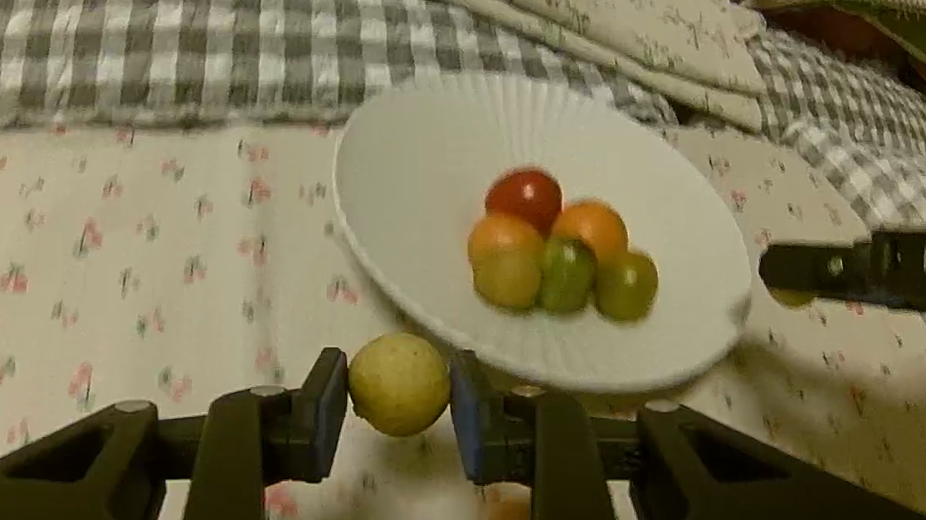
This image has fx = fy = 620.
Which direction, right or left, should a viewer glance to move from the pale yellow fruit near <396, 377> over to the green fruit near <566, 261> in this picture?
Right.

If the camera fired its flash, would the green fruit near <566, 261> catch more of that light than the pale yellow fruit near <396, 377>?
No.

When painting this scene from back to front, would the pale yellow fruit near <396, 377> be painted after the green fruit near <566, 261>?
Yes.

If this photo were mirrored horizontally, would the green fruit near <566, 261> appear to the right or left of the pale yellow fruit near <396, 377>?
Left.

